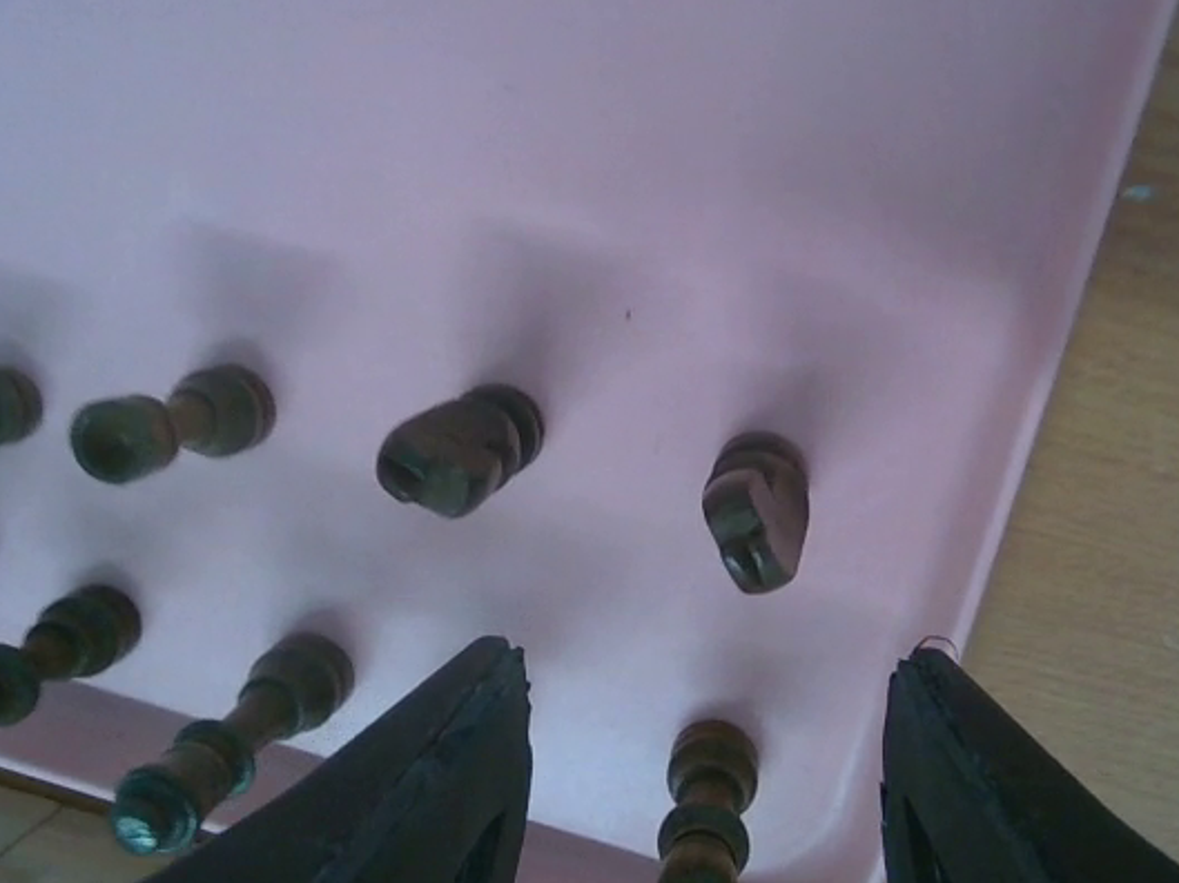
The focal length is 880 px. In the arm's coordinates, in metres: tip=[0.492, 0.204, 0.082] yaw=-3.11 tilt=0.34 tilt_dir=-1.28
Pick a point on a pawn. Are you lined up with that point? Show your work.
Pawn: pixel (299, 683)
Spot straight below the gripper: (732, 609)
Offset right in the picture ~ -0.079 m
Offset up in the picture ~ -0.028 m
Picture right, in the arm's axes = (cos(yaw), sin(yaw)) = (cos(-3.11), sin(-3.11)) = (-1.000, -0.032)
Picture up, in the arm's axes = (-sin(yaw), cos(yaw)) = (0.032, -1.000)
Move = offset right * picture right + offset up * picture up = -0.079 * (-1.000, -0.032) + (-0.028) * (0.032, -1.000) = (0.078, 0.031) m
New position = tip + move = (0.492, 0.204) + (0.078, 0.031) = (0.570, 0.235) m
Distance to move = sqrt(0.078**2 + 0.031**2) = 0.084 m
Lined up (within 0.02 m)? 0.084 >= 0.02, so no
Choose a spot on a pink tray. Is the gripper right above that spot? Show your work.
Pink tray: pixel (696, 148)
Spot straight below the gripper: (732, 609)
Offset right in the picture ~ -0.009 m
Offset up in the picture ~ 0.066 m
Picture right, in the arm's axes = (cos(yaw), sin(yaw)) = (cos(-3.11), sin(-3.11)) = (-1.000, -0.032)
Picture up, in the arm's axes = (-sin(yaw), cos(yaw)) = (0.032, -1.000)
Move = offset right * picture right + offset up * picture up = -0.009 * (-1.000, -0.032) + 0.066 * (0.032, -1.000) = (0.011, -0.066) m
New position = tip + move = (0.492, 0.204) + (0.011, -0.066) = (0.503, 0.138) m
Distance to move = sqrt(0.011**2 + (-0.066)**2) = 0.067 m
Lined up (within 0.02 m)? 0.067 >= 0.02, so no
